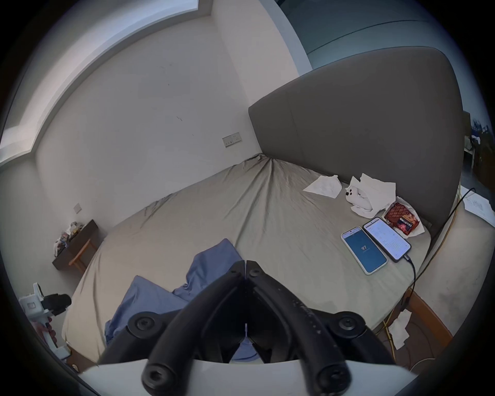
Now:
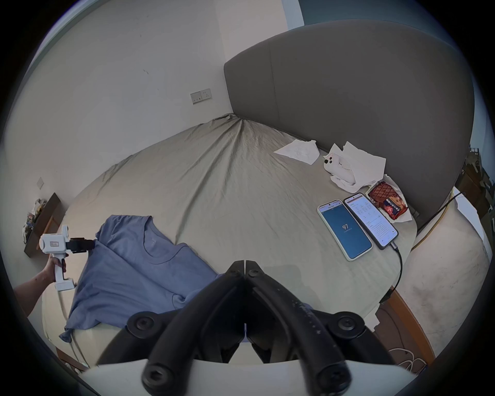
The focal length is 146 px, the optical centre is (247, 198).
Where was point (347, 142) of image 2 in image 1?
[363, 174]
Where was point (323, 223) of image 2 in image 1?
[346, 247]
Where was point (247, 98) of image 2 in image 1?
[273, 139]
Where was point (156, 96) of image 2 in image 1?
[191, 141]
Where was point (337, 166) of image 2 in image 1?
[356, 196]
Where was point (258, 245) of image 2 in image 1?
[295, 268]
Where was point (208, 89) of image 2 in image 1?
[237, 132]
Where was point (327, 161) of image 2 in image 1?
[348, 193]
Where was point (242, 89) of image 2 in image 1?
[268, 132]
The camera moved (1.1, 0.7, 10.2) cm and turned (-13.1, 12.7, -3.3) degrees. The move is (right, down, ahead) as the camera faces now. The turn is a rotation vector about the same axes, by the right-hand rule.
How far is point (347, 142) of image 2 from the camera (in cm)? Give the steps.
Match in image 1: (363, 174)
Lens distortion: too large to triangulate
Depth ≈ 37.3 cm
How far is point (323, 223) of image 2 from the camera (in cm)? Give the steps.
Match in image 1: (346, 247)
Lens distortion: too large to triangulate
Depth ≈ 29.8 cm
